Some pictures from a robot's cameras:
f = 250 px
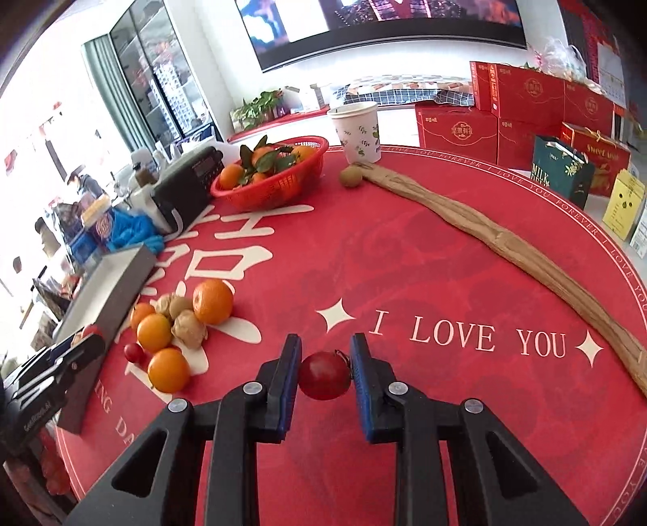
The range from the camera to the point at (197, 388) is 16.0 centimetres.
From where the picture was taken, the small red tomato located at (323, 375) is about 10.6 centimetres away.
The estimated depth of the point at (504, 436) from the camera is 4.7 centimetres.
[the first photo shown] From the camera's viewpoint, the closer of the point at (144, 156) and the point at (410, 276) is the point at (410, 276).
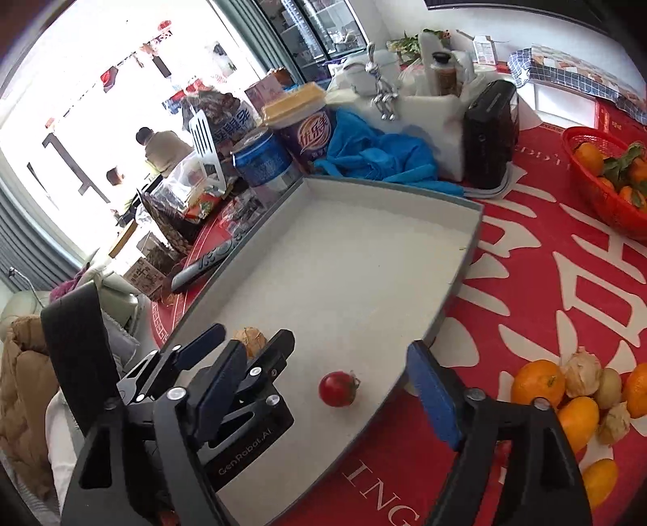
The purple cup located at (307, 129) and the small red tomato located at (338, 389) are 25.6 centimetres apart.
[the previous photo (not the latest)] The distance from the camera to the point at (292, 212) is 28.6 centimetres.
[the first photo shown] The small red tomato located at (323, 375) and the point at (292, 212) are 22.0 centimetres apart.
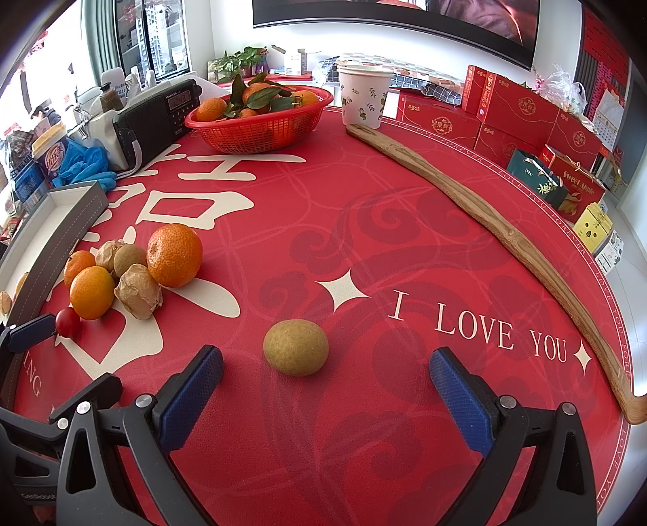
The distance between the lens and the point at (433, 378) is 10.2 centimetres.
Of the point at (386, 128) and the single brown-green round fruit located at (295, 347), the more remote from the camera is the point at (386, 128).
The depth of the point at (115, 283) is 12.5 centimetres.
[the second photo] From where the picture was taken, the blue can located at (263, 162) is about 24.7 centimetres away.
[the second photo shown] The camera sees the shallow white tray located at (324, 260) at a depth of 23.8 centimetres.
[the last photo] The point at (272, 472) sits 8.2 centimetres from the camera.
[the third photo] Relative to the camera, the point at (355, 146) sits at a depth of 24.3 centimetres.
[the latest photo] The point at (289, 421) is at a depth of 9.6 centimetres.
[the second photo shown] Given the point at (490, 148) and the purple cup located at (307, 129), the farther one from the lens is the purple cup located at (307, 129).
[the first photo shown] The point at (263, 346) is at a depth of 17.1 centimetres.
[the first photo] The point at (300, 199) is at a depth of 30.2 centimetres.
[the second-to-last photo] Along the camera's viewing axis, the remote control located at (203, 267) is 30.6 centimetres out.
